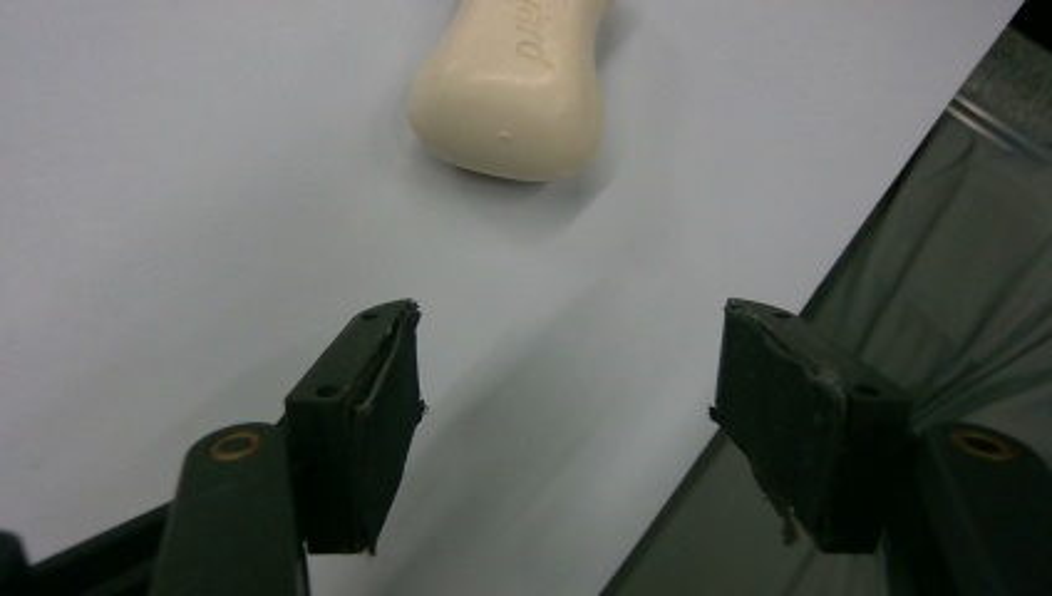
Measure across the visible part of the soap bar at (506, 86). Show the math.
True size ~ 4.8 cm
Endpoints: (412, 79), (600, 94)
Apparent size = sqrt((600 - 412)**2 + (94 - 79)**2) = 189 px
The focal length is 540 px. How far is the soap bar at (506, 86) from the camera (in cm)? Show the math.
Distance = focal length * true size / apparent size = 540 * 4.8 / 189 = 13.7 cm
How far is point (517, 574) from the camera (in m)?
0.119
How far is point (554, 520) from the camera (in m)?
0.124
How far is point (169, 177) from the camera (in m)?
0.138
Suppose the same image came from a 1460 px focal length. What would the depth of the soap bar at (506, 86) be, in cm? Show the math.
Distance = focal length * true size / apparent size = 1460 * 4.8 / 189 = 37.1 cm
